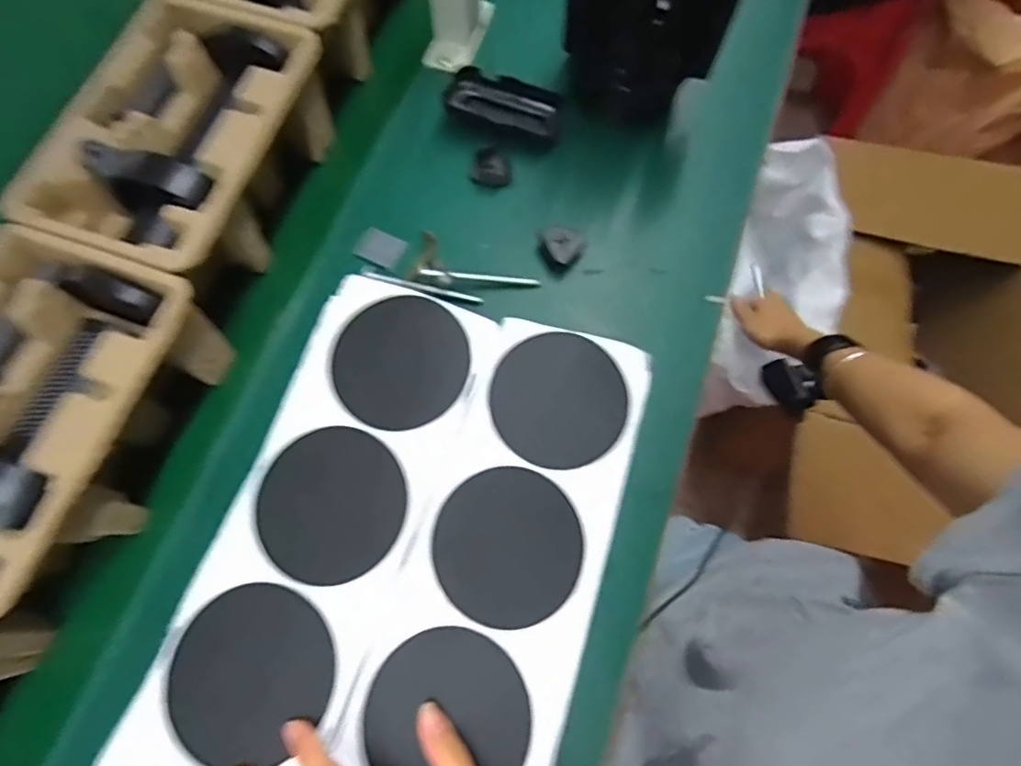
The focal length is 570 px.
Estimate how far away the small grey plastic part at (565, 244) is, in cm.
49.4
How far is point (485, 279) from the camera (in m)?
0.484
